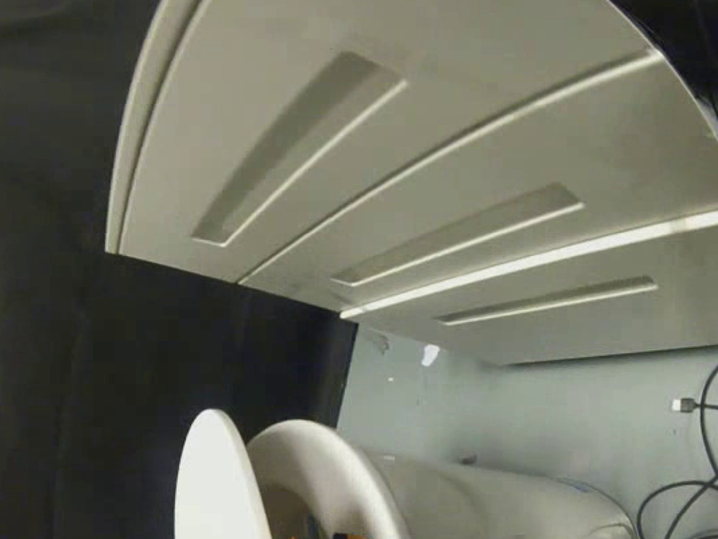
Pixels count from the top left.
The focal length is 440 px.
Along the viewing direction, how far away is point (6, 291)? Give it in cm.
approximately 71.1 centimetres

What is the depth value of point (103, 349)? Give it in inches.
approximately 32.4 inches

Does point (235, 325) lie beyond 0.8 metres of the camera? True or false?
true

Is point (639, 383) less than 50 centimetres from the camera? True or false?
true

